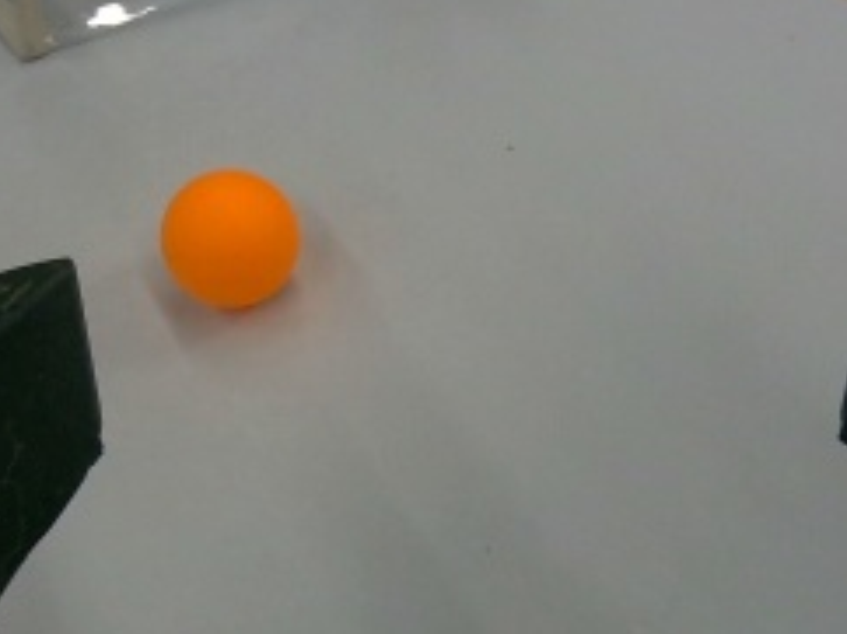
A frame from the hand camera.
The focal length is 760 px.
Planning a pinch grasp on the orange ball: how wide is it?
Around 0.038 m across.
i need the depth for the orange ball
0.209 m or so.
